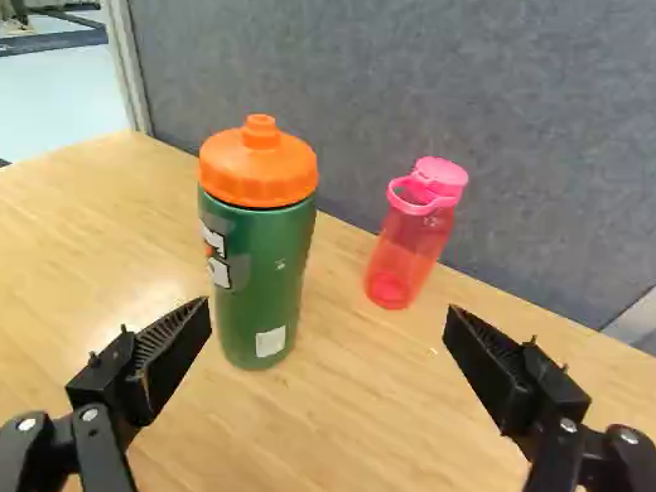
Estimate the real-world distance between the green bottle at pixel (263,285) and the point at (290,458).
15cm
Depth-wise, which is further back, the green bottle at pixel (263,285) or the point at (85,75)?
The point at (85,75)
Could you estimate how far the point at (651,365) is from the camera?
37cm
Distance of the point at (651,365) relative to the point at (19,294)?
73cm
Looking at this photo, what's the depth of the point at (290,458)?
24cm
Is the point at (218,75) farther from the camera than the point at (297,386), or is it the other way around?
The point at (218,75)
